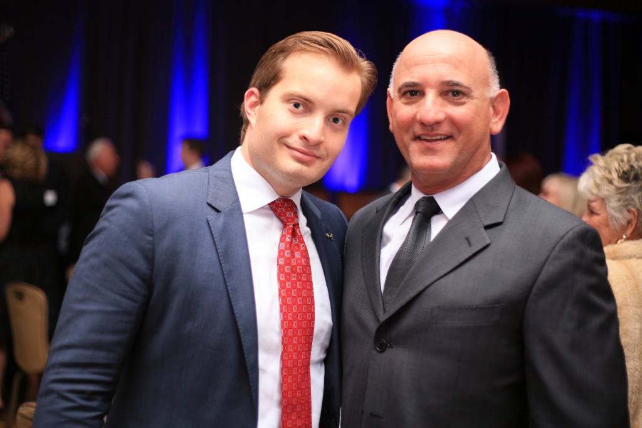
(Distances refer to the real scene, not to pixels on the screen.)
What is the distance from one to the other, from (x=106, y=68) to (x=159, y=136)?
94 centimetres

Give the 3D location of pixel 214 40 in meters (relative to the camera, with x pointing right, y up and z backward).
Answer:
(-1.27, 2.06, -7.39)

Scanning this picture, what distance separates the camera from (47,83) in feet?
22.2

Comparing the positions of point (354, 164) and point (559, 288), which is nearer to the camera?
point (559, 288)

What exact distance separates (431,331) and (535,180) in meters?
3.00

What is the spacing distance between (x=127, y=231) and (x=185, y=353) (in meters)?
0.32

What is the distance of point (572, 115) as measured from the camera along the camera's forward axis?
8.79 meters

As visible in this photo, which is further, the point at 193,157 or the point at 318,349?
the point at 193,157

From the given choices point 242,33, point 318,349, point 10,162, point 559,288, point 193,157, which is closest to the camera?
point 559,288

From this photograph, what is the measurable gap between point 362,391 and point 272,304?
332 mm

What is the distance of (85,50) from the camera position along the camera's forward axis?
6.84 meters

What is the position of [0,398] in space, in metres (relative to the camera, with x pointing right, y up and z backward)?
(-2.17, -1.25, -4.20)

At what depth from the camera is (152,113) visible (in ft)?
23.5

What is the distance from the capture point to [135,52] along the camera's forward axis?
7.00 m

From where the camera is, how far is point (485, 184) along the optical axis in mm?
1721

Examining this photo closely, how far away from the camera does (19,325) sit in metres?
3.33

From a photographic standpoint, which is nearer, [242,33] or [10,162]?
[10,162]

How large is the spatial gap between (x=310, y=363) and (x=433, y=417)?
1.13 ft

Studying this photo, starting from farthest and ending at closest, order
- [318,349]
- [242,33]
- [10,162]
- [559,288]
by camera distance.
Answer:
[242,33] > [10,162] > [318,349] > [559,288]

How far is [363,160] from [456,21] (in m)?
2.23

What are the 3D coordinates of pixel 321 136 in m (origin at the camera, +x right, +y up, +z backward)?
(0.00, 0.20, -1.63)

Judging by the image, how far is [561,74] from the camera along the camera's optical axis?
28.3ft

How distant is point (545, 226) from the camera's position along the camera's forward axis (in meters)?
1.52
